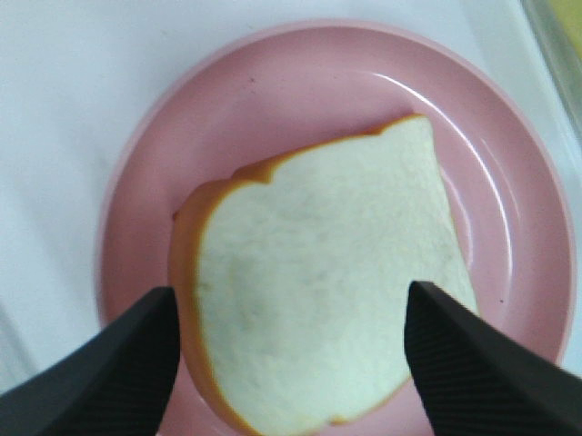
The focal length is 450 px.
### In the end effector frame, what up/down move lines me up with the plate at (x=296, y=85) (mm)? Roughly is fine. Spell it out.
up: forty-eight millimetres

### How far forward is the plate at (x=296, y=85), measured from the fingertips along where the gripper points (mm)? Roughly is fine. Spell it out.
one hundred nine millimetres

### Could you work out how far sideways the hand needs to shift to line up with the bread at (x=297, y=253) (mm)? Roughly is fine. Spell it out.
right: four millimetres

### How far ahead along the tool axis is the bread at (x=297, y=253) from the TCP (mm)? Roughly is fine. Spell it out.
forty-eight millimetres

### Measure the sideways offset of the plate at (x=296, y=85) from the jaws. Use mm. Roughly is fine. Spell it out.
right: five millimetres

